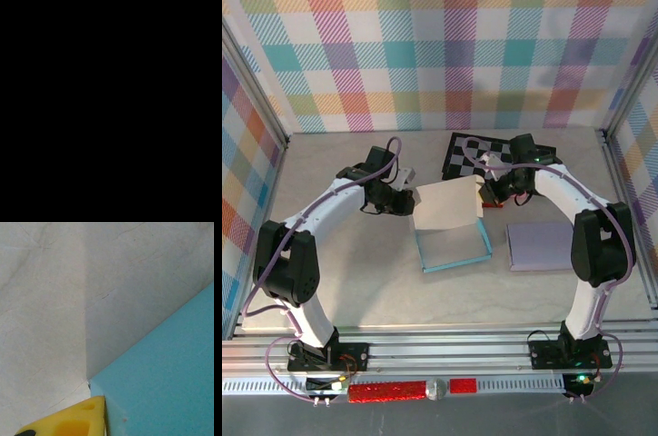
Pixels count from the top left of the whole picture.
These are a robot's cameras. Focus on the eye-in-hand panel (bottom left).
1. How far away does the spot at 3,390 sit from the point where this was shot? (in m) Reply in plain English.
Close to 0.179 meters.
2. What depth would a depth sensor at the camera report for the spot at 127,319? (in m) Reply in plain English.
Approximately 0.211 meters.
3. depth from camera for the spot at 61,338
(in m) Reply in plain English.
It's roughly 0.192 meters from the lens.
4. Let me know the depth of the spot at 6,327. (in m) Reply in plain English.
Approximately 0.177 meters.
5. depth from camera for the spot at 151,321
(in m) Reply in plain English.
The spot at 151,321 sits about 0.219 meters away.
